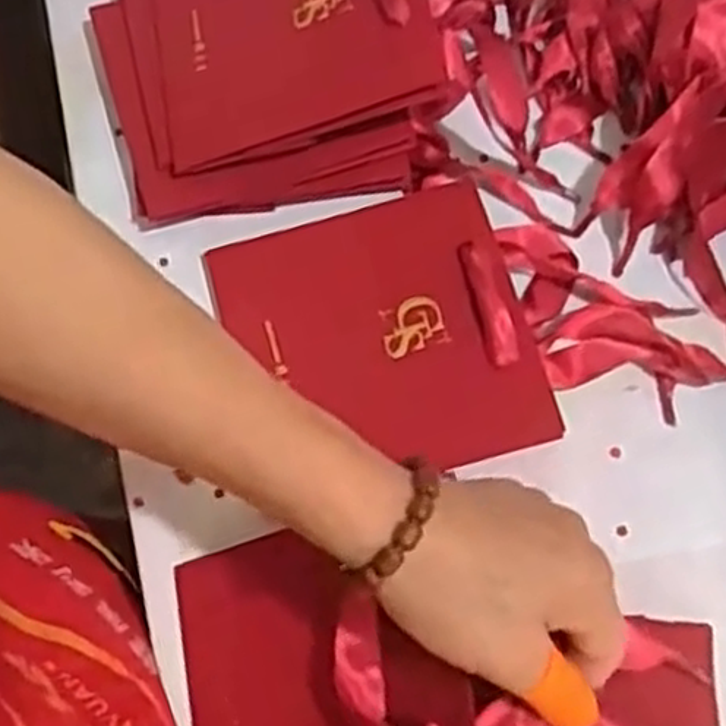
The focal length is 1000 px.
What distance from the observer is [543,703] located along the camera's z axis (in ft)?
1.094

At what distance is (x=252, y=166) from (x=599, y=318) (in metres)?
0.187

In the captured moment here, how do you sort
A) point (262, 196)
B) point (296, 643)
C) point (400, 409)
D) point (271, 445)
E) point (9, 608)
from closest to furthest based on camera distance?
1. point (271, 445)
2. point (9, 608)
3. point (296, 643)
4. point (400, 409)
5. point (262, 196)

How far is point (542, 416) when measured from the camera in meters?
0.457

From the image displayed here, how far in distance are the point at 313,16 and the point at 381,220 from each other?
0.107 m

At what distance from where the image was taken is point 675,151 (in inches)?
19.33

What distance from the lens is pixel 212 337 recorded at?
12.23 inches

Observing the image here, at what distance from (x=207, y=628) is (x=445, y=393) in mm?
151

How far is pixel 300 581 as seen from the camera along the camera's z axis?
41.8cm

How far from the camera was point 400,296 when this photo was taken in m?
0.485

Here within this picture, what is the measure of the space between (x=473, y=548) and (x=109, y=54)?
1.180 ft

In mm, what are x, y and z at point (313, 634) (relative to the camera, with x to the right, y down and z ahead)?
(-20, 112, 410)

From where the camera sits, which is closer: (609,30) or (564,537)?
(564,537)

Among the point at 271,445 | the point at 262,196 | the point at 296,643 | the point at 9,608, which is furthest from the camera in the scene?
the point at 262,196

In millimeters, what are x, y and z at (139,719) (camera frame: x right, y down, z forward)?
(-80, 128, 354)

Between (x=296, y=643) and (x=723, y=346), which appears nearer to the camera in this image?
(x=296, y=643)

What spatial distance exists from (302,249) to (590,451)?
17.1 centimetres

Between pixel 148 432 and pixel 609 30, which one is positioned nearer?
pixel 148 432

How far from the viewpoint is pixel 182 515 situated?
18.17 inches

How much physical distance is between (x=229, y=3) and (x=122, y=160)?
0.098 metres

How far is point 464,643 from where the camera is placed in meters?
0.315

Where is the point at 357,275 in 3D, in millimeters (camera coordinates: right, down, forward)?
(-3, -42, 490)

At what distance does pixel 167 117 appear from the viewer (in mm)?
512
